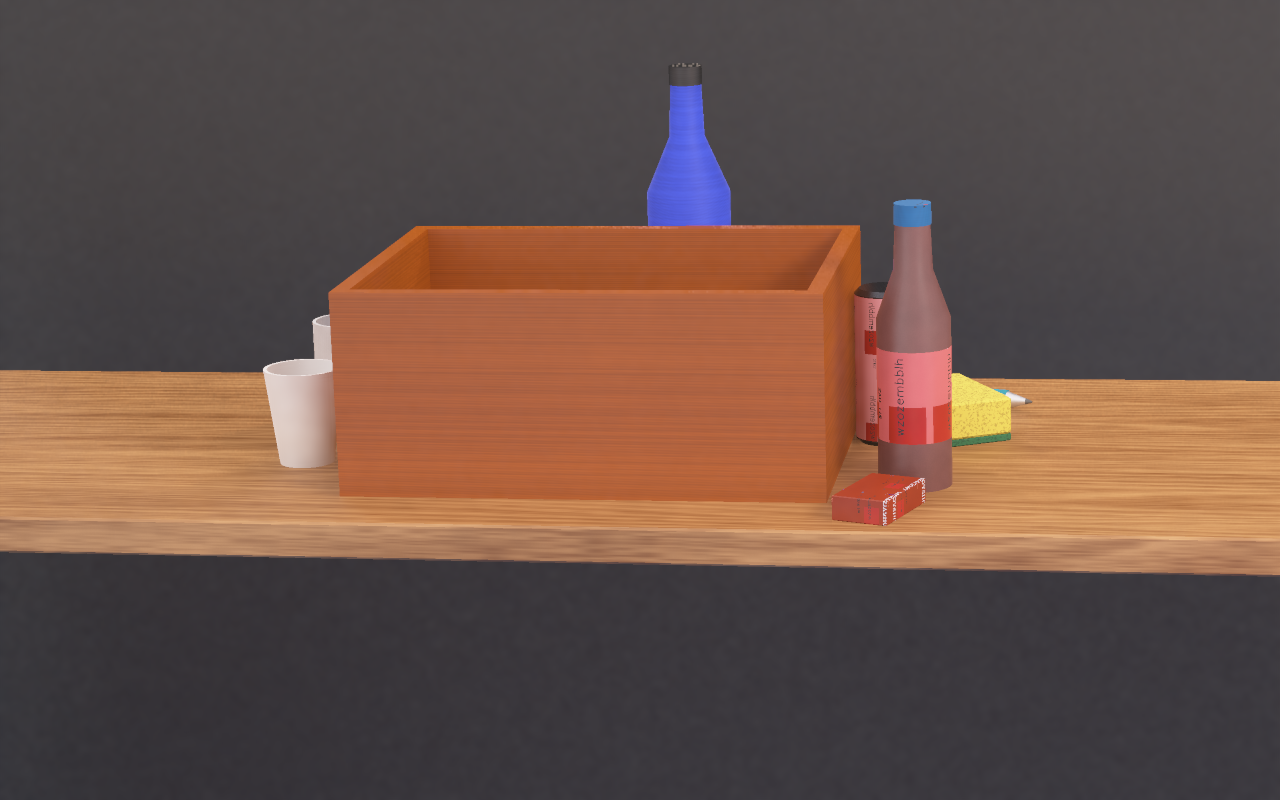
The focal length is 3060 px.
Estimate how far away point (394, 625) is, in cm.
327.2
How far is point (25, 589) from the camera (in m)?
3.337
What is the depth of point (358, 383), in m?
2.482
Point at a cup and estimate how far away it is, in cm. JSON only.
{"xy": [303, 411], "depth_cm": 258.3}
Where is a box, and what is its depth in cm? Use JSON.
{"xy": [878, 499], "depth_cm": 236.9}
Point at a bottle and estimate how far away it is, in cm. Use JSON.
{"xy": [914, 358], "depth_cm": 243.5}
